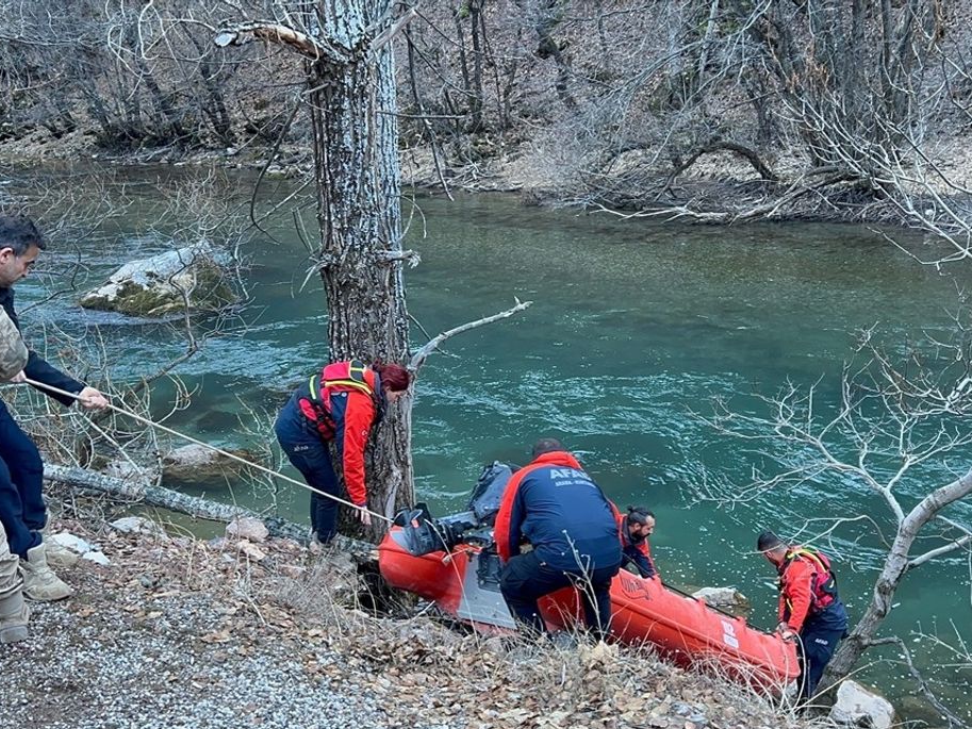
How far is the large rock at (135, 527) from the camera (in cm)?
587.9
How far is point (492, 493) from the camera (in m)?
5.53
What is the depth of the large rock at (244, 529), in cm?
617.2
